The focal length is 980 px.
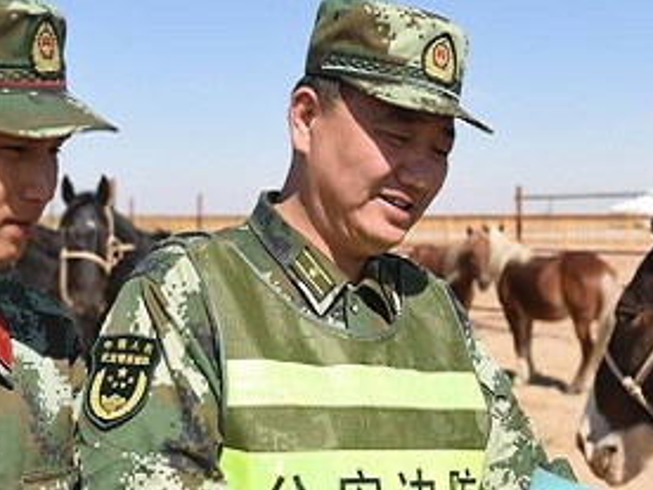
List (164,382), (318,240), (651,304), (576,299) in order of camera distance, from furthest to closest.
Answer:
1. (576,299)
2. (651,304)
3. (318,240)
4. (164,382)

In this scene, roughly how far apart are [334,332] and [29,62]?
2.42ft

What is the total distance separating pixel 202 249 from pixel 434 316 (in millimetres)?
503

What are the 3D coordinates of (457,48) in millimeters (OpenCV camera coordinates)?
(255, -380, 1882)

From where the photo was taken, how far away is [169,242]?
1.87 metres

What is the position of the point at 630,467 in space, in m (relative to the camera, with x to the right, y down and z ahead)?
(1.29, 0.94, 4.08)

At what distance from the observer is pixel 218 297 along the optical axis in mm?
1716

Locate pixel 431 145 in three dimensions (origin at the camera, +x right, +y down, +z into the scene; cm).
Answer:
(20, -19, 187)

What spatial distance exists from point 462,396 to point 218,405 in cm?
51

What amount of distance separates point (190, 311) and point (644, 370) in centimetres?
272

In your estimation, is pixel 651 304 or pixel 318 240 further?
pixel 651 304

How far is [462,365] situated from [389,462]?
299mm

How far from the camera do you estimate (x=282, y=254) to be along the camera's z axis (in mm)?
1874

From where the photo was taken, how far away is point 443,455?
1816 mm

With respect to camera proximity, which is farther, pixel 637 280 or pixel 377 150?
pixel 637 280

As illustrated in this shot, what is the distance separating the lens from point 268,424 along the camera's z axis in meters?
1.65

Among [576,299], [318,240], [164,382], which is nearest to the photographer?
[164,382]

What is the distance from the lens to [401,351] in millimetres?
1874

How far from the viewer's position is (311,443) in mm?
1678

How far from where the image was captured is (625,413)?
405 centimetres

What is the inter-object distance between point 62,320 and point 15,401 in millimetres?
269

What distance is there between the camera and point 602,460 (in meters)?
4.10

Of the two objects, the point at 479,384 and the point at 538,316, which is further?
the point at 538,316
